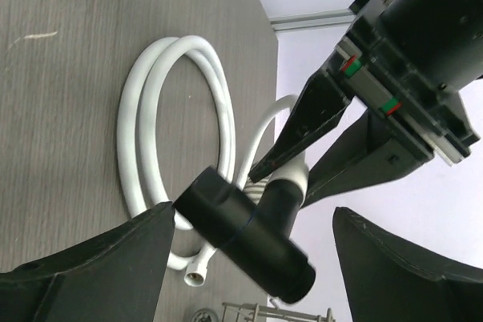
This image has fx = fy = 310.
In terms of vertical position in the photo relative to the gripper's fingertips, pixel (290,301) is further down.
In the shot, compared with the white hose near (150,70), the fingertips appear lower.
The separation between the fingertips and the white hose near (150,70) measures 19.2 centimetres.
